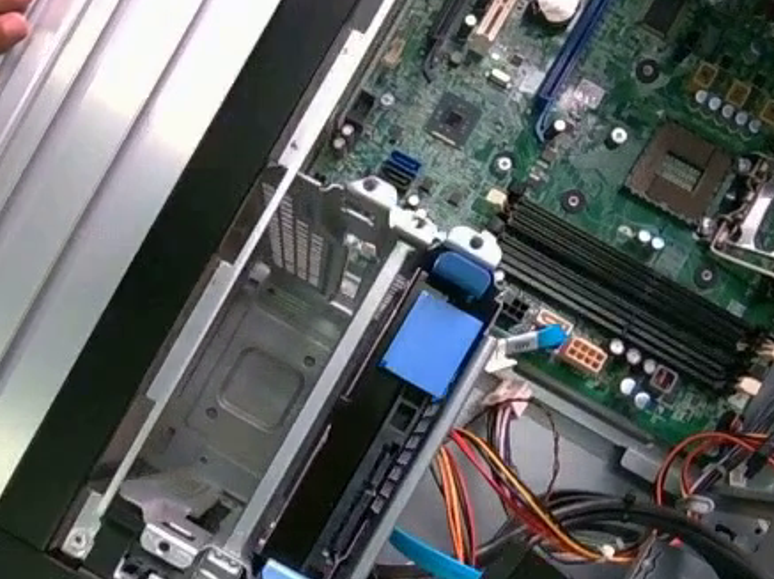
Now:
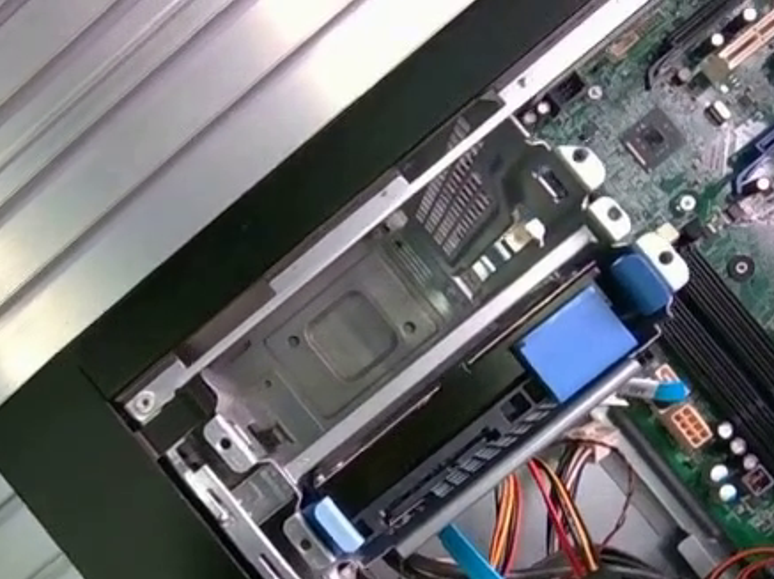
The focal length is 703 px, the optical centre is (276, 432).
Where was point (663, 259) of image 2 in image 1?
[474, 244]
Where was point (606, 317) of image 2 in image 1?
[448, 310]
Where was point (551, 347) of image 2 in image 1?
[412, 354]
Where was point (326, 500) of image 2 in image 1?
[270, 562]
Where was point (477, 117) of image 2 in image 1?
[273, 180]
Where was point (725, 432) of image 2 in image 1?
[617, 348]
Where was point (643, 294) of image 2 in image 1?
[468, 283]
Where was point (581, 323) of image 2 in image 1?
[430, 322]
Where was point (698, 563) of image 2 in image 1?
[645, 471]
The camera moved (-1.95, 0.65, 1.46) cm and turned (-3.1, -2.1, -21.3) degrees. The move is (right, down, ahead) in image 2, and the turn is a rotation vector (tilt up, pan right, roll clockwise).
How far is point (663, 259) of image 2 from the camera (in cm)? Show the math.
In image 1: (474, 244)
Lens distortion: small
Without the rotation = (474, 244) rotated by (3.1, 2.1, 21.3) degrees = (568, 293)
Shift in x = 568 - 663 = -95 px
Pixels from centre = 568 - 276 = 292 px
Depth = (focal length * move right - pixels from centre * move ahead) / shift = (703 * (-1.95) - 292 * 1.46) / (-95) = (-1370.85 - 426.32) / (-95) = -1797.17 / (-95) = 18.9 cm
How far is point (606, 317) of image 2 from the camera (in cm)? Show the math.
In image 1: (448, 310)
Lens distortion: small
Without the rotation = (448, 310) rotated by (3.1, 2.1, 21.3) degrees = (517, 347)
Shift in x = 517 - 606 = -89 px
Pixels from centre = 517 - 276 = 241 px
Depth = (focal length * move right - pixels from centre * move ahead) / shift = (703 * (-1.95) - 241 * 1.46) / (-89) = (-1370.85 - 351.86) / (-89) = -1722.71 / (-89) = 19.4 cm
